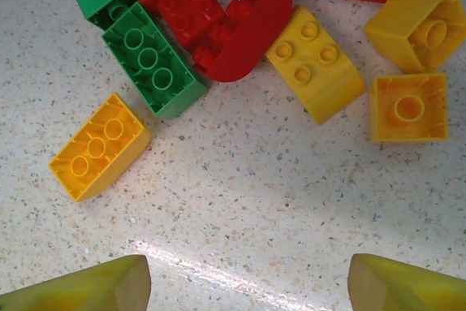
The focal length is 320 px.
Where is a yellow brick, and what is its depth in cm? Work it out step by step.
Location: (313, 65)
Edges: (285, 28), (344, 106)
Apparent size = √((344 - 285)² + (106 - 28)²) = 98 px
Actual size ≈ 5.2 cm
Depth = focal length · actual size / apparent size = 320 · 5.2 / 98 = 17.0 cm
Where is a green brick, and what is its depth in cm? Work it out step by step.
Location: (170, 87)
Edges: (117, 21), (186, 108)
Apparent size = √((186 - 117)² + (108 - 21)²) = 111 px
Actual size ≈ 6.7 cm
Depth = focal length · actual size / apparent size = 320 · 6.7 / 111 = 19.3 cm
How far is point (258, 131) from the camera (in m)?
0.188
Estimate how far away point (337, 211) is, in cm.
17.5
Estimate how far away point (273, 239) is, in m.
0.183
